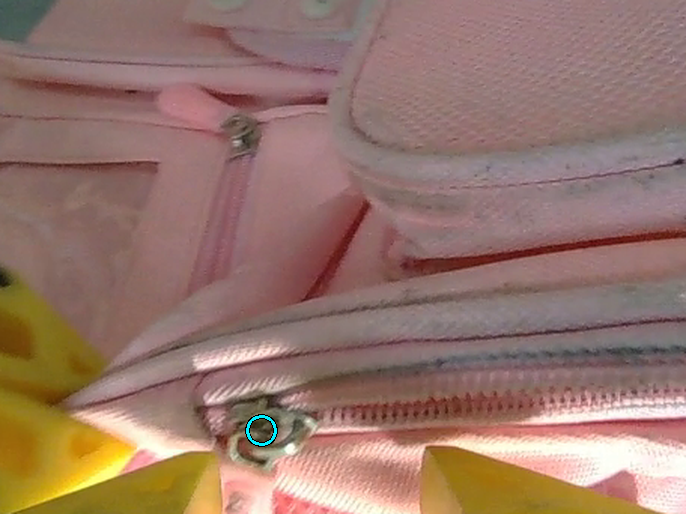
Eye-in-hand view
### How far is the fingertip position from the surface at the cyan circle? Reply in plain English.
The gap from the gripper tips to the surface at the cyan circle is around 12 mm.

